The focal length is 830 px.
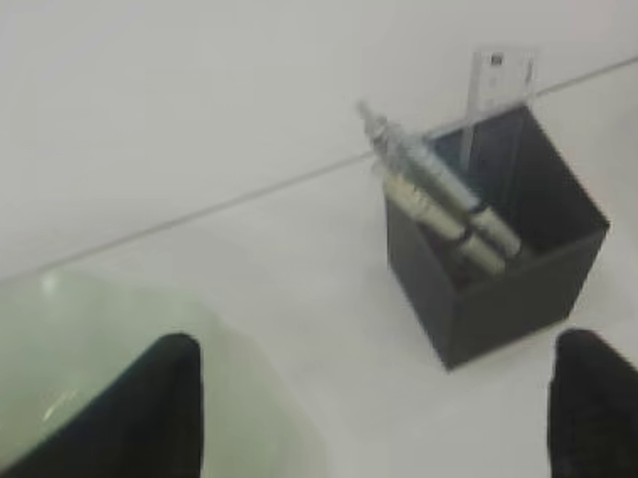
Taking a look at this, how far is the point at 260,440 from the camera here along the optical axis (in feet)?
1.205

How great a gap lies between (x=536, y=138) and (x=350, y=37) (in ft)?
0.664

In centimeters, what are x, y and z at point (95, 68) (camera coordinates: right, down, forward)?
(-14.4, -11.0, 53.6)

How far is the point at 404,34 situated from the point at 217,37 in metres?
0.122

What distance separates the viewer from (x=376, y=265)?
0.453 m

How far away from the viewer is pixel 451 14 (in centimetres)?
52.9

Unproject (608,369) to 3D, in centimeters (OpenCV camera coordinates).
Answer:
(3.6, 1.6, 10.4)

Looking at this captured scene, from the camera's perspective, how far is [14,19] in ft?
1.843

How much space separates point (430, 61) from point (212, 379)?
0.804 ft

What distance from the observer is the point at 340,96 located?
50.7cm

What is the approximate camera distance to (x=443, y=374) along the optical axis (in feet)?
1.386

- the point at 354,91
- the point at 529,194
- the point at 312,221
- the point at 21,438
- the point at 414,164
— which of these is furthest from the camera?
the point at 354,91

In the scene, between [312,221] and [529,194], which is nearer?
[529,194]

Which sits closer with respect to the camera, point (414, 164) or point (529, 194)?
point (414, 164)

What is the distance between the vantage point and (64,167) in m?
0.503

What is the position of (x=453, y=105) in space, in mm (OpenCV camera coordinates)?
(82, -81, 496)

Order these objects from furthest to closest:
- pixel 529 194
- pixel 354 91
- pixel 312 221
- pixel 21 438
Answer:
pixel 354 91
pixel 312 221
pixel 21 438
pixel 529 194

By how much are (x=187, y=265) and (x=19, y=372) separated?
0.099 metres

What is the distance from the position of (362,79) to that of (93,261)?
0.193m

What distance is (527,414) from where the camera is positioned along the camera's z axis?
0.409m

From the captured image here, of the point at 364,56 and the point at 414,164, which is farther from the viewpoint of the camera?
the point at 364,56

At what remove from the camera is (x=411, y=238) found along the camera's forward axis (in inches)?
14.24

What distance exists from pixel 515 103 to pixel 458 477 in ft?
0.584
